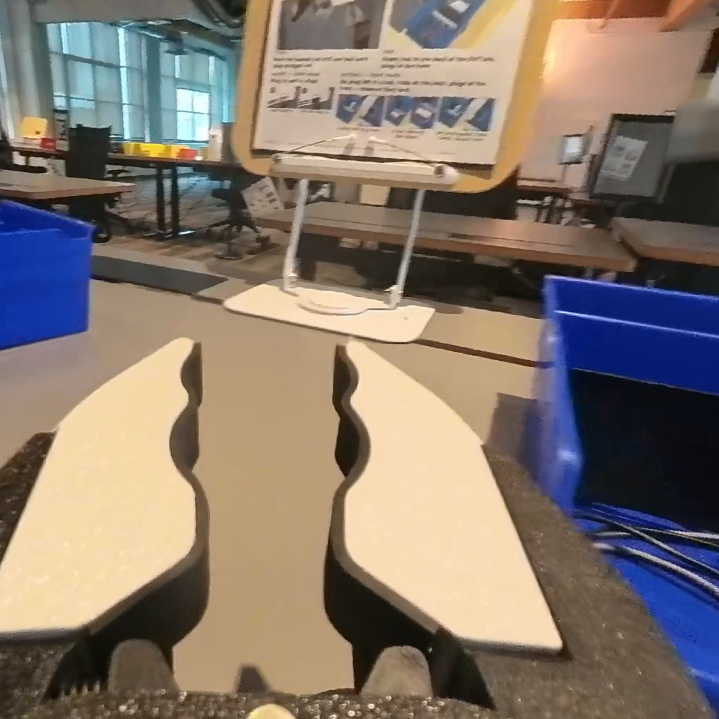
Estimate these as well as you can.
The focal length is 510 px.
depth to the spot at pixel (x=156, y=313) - 54.4cm
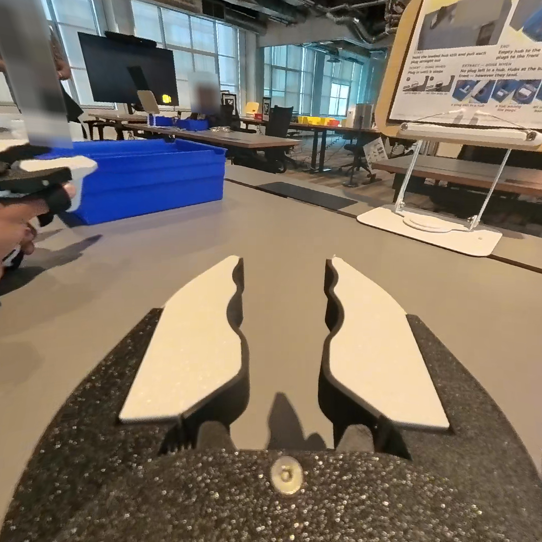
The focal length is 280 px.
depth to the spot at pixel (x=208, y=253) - 40.0cm
